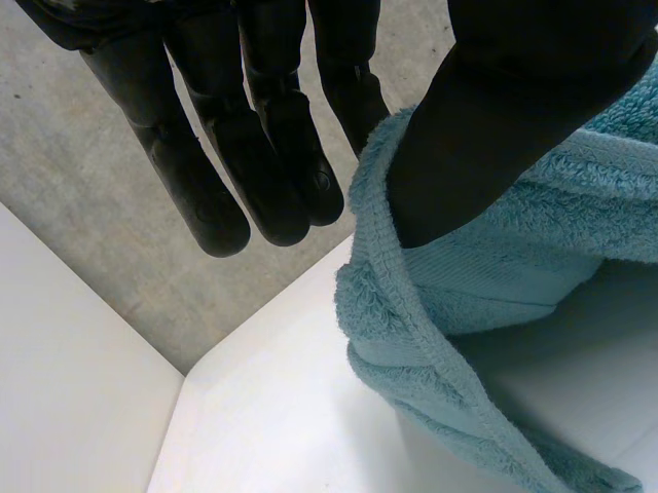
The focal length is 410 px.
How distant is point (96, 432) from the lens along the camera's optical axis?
435 millimetres

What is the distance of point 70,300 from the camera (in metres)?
0.561

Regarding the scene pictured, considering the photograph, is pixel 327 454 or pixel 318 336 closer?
pixel 327 454

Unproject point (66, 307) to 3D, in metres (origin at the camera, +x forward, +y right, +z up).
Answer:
(0.542, -0.357, -0.078)

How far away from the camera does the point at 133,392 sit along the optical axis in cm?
53.4

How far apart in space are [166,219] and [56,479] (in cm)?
37.6

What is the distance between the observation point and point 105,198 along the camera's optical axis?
615 mm

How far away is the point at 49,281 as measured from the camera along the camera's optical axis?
0.548 m

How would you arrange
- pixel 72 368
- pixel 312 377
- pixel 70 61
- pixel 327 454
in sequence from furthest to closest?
pixel 70 61 > pixel 72 368 > pixel 312 377 > pixel 327 454

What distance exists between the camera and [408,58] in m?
0.651

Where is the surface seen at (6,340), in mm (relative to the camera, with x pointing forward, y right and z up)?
(424, -343, -96)

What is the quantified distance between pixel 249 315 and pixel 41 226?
34.5 centimetres

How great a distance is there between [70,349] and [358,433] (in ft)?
1.313

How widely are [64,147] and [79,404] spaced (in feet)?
1.225

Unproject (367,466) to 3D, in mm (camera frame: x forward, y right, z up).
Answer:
(249, 23, -135)

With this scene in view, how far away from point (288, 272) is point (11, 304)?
14.74 inches

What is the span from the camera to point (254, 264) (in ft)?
2.219

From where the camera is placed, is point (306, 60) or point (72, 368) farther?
point (306, 60)

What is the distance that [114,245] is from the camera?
63.2 cm

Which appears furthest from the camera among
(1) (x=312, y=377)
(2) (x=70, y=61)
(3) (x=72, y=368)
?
(2) (x=70, y=61)

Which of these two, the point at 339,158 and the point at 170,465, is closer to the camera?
the point at 170,465

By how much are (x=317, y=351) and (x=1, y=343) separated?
329 millimetres

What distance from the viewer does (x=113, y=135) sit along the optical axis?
599mm
